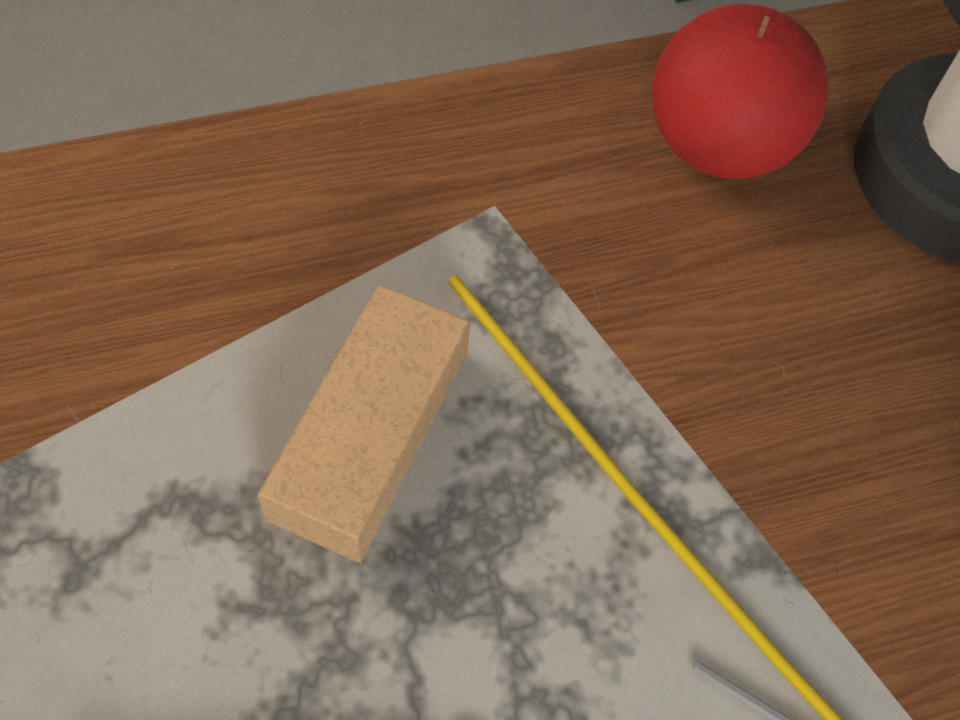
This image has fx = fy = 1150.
The camera sees the box near <365, 423> at a depth of 457 mm.
A string stretched from the spot at <923, 35> to the box near <365, 423> would measure 383 mm.
From the viewpoint of this photo, the spot at <37, 493> is 467 mm away.
The camera is separated from the spot at <856, 175> by 564 mm.
Going straight from the spot at <705, 188> to the spot at <37, 493> covers 334 mm.
The depth of the spot at <297, 610> is 450 mm.
The image puts the spot at <923, 35> at a depth of 618 mm.
The distance from the camera to the spot at <934, 7> is 629 mm.
